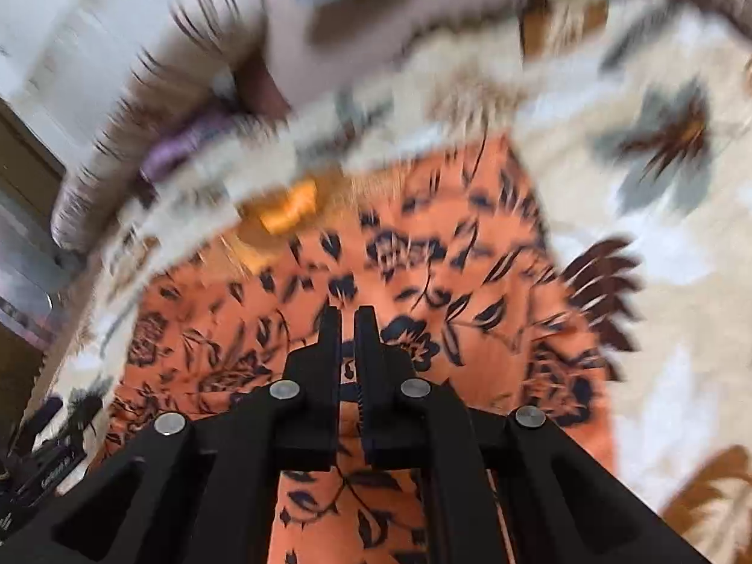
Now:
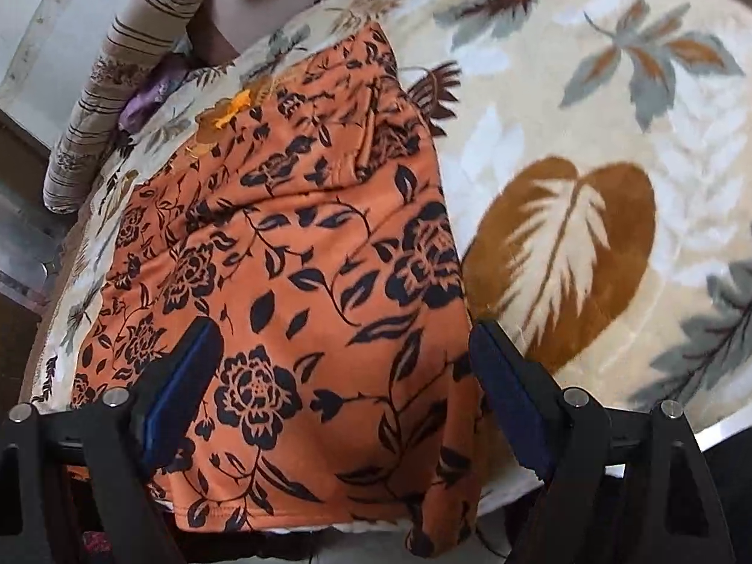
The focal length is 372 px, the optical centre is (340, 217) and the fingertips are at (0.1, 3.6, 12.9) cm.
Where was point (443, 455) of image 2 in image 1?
out of view
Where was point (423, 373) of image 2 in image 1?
out of view
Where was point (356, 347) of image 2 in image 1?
out of view
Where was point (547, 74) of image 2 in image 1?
[742, 300]
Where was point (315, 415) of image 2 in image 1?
out of view
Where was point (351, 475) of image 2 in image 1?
out of view
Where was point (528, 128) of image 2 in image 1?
[722, 395]
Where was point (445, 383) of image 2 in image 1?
out of view
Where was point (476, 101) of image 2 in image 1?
[663, 329]
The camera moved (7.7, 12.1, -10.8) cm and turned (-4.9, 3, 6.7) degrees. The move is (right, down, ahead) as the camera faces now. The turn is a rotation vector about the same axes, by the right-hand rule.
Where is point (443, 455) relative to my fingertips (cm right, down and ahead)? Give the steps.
In image 1: out of view, so can't triangulate
Estimated depth: about 13.6 cm
Right of the camera: about 4.6 cm
Down from the camera: about 10.6 cm
Offset = (right, down, depth) - fingertips = (4.6, 10.6, 13.6) - (0.1, 3.6, 12.9) = (4.5, 7.0, 0.7) cm
Between the fingers? no
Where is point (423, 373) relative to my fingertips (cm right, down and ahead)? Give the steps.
In image 1: out of view, so can't triangulate
Estimated depth: about 16.7 cm
Right of the camera: about 4.1 cm
Down from the camera: about 7.6 cm
Offset = (right, down, depth) - fingertips = (4.1, 7.6, 16.7) - (0.1, 3.6, 12.9) = (4.0, 4.0, 3.8) cm
Between the fingers? no
